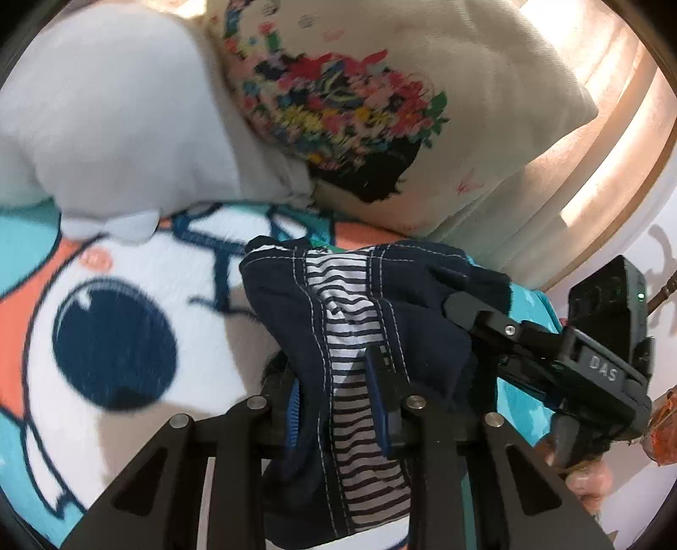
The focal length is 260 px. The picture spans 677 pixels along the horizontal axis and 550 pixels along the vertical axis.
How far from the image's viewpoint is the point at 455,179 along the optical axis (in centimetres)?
20.9

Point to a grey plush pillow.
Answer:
[119, 119]

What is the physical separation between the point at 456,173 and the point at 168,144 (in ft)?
0.772

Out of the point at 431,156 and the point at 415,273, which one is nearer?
the point at 415,273

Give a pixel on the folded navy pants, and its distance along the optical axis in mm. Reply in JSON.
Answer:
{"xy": [360, 339], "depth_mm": 121}

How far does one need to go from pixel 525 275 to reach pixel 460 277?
0.486 m

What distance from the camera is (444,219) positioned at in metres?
0.286

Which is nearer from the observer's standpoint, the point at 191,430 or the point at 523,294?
the point at 191,430

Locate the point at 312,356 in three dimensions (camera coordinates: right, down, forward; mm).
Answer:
(-10, 30, 107)

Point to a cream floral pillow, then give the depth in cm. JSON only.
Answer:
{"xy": [381, 106], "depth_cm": 14.6}

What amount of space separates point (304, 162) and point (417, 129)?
0.343 feet

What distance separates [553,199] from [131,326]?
1.828 feet

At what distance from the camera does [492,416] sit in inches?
2.44

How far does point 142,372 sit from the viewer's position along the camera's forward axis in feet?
0.389

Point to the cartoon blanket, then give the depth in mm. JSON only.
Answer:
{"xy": [127, 339], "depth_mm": 124}

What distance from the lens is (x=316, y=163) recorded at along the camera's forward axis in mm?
211

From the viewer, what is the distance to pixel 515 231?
0.366 metres

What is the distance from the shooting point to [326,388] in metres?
0.102

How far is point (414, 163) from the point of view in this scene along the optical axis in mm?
193

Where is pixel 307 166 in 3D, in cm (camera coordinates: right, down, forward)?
(-2.6, -10.9, 22.1)

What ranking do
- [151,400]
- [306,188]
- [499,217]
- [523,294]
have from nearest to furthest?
[151,400] → [306,188] → [499,217] → [523,294]
